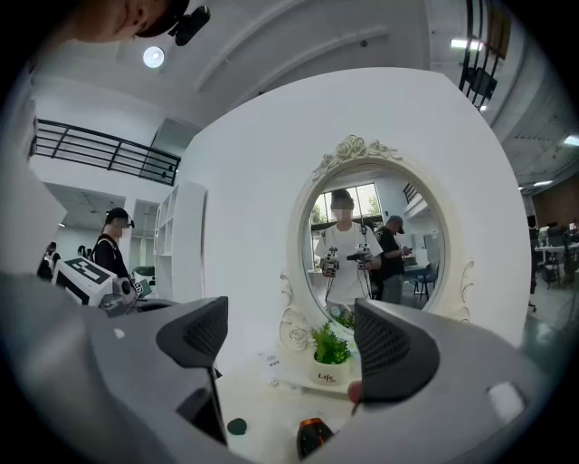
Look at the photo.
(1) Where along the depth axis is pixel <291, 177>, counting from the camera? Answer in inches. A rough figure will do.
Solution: 21 in
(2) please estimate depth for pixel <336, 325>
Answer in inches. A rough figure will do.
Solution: 14 in
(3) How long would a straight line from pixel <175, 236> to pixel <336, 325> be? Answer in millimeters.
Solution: 1191 mm
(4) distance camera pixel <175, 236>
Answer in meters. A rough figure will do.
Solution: 0.88 m
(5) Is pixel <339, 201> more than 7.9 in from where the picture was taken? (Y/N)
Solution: Y
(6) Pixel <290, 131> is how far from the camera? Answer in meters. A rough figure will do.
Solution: 0.60 m
